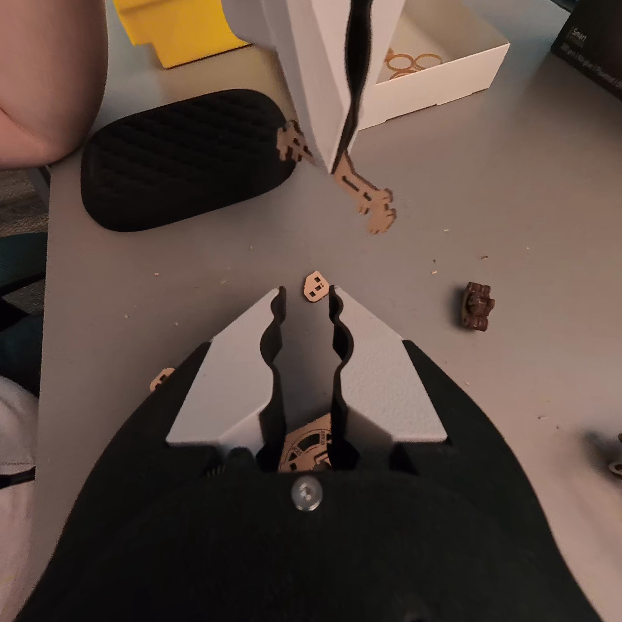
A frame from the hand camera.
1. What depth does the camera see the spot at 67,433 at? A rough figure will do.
6 inches.
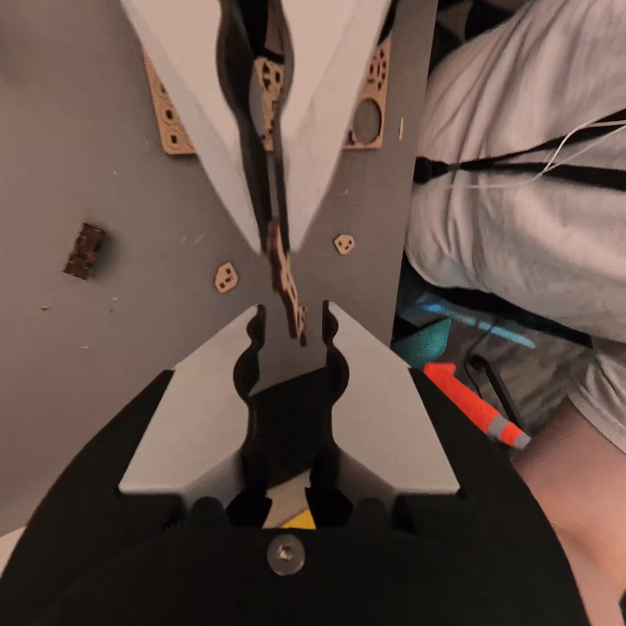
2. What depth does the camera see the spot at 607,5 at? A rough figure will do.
11 inches.
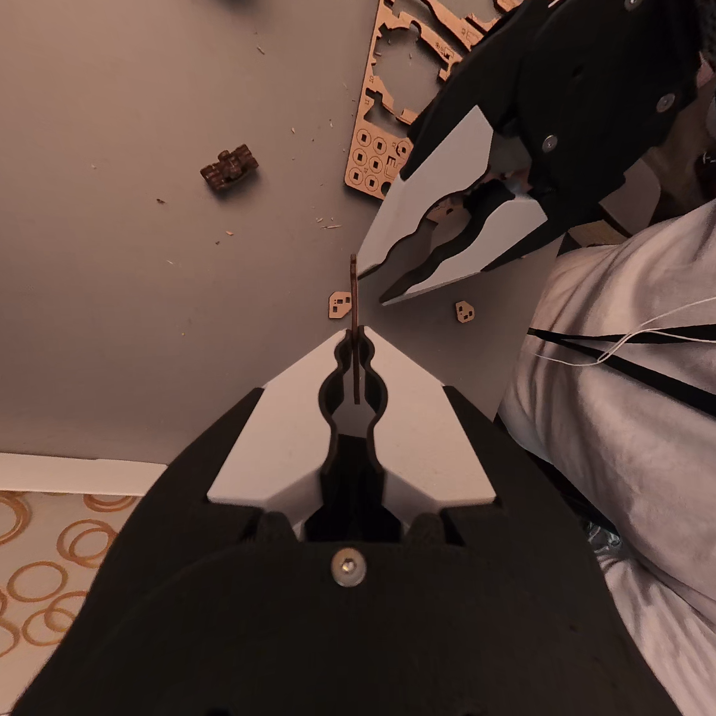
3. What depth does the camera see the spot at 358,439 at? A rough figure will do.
10 inches.
